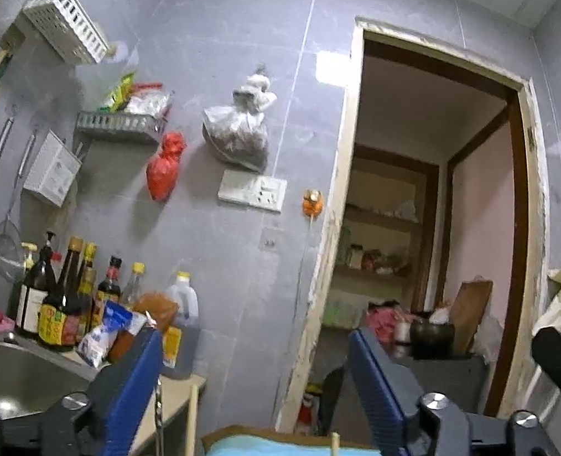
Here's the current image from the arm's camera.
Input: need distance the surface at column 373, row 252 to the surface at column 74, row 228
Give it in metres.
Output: 1.85
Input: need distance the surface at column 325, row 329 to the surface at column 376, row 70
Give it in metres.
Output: 1.62
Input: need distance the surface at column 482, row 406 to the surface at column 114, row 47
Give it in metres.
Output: 1.81
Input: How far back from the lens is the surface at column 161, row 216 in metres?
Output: 0.89
